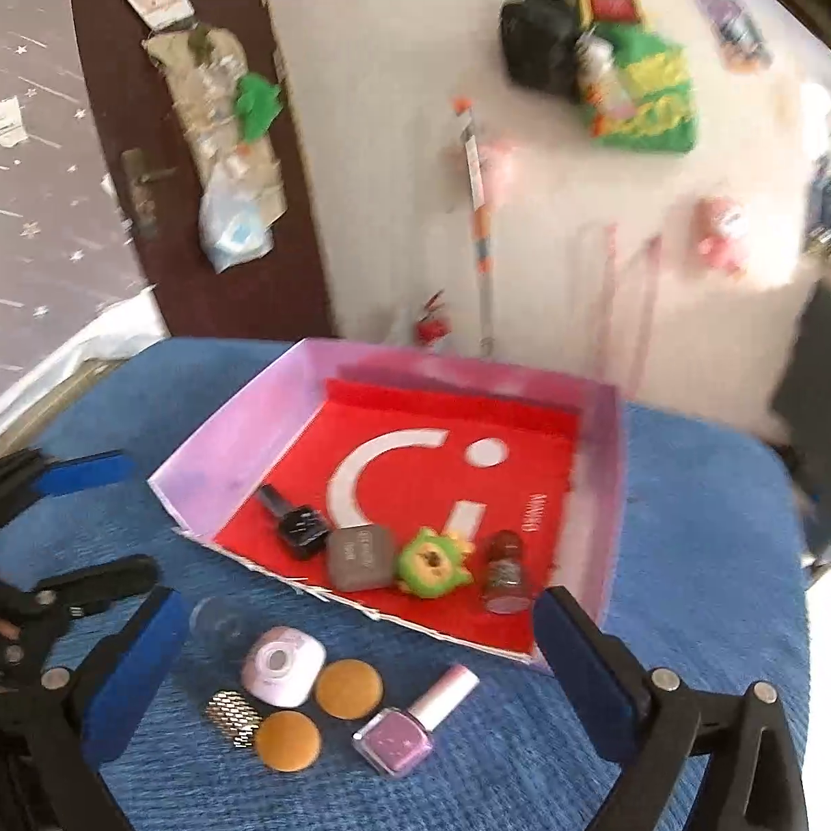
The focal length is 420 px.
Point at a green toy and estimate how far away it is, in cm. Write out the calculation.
Location: (431, 568)
Opposite edges: (399, 555), (471, 575)
Size in the image = sqrt((471 - 399)**2 + (575 - 555)**2) = 75 px
Physical size ~ 4.9 cm
Distance = focal length * physical size / size in the image = 420 * 4.9 / 75 = 27.4 cm
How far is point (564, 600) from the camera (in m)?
0.093
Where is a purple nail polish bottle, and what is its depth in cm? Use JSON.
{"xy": [393, 741], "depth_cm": 19.1}
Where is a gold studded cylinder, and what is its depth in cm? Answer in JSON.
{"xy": [229, 713], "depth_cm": 21.1}
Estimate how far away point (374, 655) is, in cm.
24.8
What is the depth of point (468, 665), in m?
0.231
